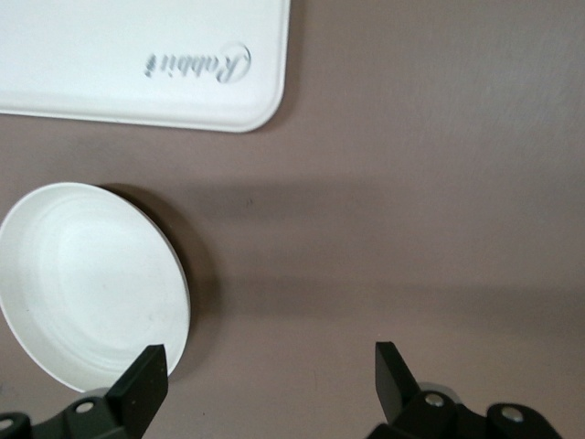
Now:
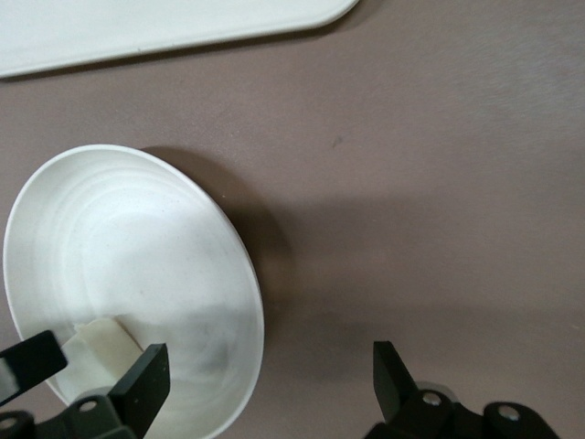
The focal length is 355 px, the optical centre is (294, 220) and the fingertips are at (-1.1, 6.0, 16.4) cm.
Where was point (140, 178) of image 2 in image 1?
[99, 204]
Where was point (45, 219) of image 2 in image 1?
[27, 236]
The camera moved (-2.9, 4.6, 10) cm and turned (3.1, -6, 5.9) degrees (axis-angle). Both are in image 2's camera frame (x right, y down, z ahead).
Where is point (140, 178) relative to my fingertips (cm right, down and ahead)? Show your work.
Same point in image 1: (99, 204)
Lens distortion: small
With the camera's turn undone = (99, 204) rotated by (-3.1, 6, -5.9) degrees = (145, 241)
Parallax in y = 241 - 178 = 63 px
Pixels from centre = 241 - 220 = 21 px
Depth = (focal length * move down - pixels from centre * move ahead) / parallax = (355 * 4.6 - 21 * 10) / 63 = (1633 - 210) / 63 = 1423 / 63 = 22.6 cm
Right of the camera = (x - centre x) * depth / focal length = (140 - 294) * 22.6 / 355 = -9.8 cm
Down from the camera = (y - centre y) * depth / focal length = (178 - 220) * 22.6 / 355 = -2.7 cm
From the fingertips = (right, down, depth) - fingertips = (-9.8, -2.7, 22.6) - (-1.1, 6.0, 16.4) = (-8.7, -8.7, 6.2) cm
Would the fingertips close on that exact spot? no
